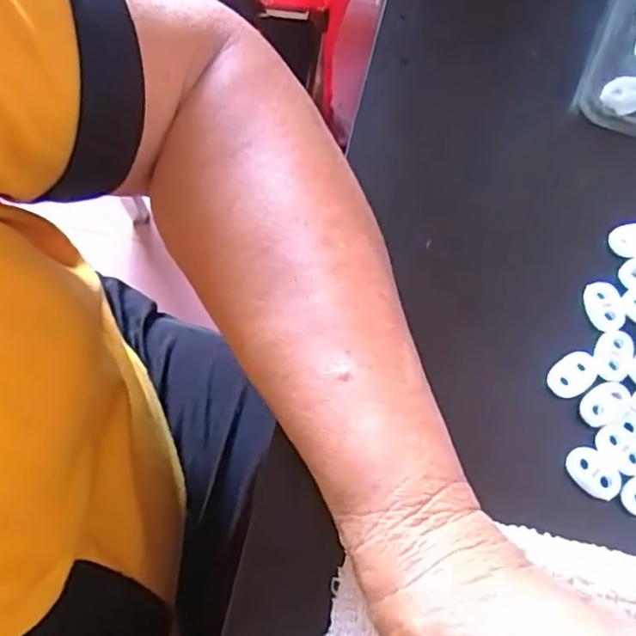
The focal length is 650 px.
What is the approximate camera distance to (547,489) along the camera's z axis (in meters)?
0.27

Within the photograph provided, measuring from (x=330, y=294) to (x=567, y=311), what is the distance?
0.13 m

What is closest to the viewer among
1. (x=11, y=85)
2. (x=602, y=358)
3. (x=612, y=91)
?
(x=11, y=85)

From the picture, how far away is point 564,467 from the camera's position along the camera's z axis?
27.1 cm

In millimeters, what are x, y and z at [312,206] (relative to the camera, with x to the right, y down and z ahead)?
(-2, -41, 244)

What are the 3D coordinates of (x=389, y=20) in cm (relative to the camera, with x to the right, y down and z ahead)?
(3.9, -16.2, 35.7)

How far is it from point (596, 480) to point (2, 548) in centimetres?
22.4

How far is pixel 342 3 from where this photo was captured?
1.39 m

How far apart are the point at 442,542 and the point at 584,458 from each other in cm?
11.1

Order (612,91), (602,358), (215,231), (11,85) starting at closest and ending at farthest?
(11,85)
(215,231)
(602,358)
(612,91)

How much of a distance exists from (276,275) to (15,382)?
0.10 meters

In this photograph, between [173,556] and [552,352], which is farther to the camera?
[173,556]

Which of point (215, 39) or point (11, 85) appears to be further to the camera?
point (215, 39)

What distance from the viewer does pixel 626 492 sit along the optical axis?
0.27m

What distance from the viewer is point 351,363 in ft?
0.71

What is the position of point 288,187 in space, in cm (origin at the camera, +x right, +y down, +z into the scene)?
(-1.1, -4.9, 24.7)

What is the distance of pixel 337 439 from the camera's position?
0.21 meters

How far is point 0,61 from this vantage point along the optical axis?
20.5 centimetres

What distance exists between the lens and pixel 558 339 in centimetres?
29.0

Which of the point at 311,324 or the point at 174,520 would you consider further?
the point at 174,520

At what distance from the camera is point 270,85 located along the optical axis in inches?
10.50

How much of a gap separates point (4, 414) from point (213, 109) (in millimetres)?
136

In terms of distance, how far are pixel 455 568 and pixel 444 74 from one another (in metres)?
0.27
